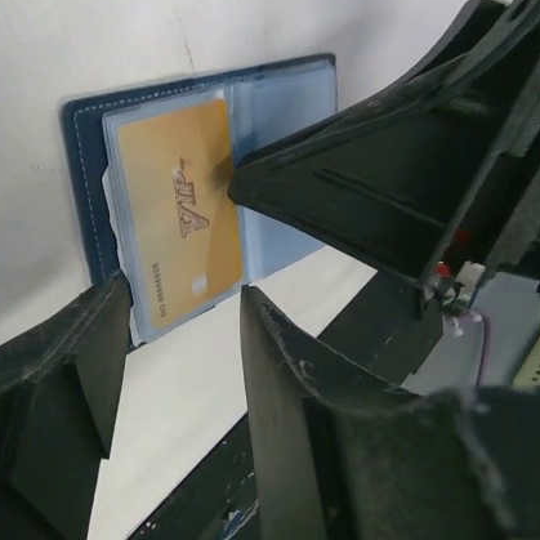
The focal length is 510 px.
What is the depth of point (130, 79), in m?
0.184
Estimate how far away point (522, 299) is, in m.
0.623
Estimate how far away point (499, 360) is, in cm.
61.6
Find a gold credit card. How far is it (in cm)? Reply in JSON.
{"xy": [175, 154], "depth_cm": 19.8}
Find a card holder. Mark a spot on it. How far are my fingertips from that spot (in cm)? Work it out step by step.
Where the fingertips would meet: at (182, 290), depth ≈ 15.0 cm
Card holder: at (224, 115), depth ≈ 21.3 cm
Forward = object depth − fingertip depth = 21.3 − 15.0 = 6.3 cm
Right of the fingertips ≈ 1.6 cm
Down from the fingertips ≈ -6.7 cm
Total distance = √(forward² + right² + down²) = √(6.3² + 1.6² + (-6.7)²) = 9.3 cm
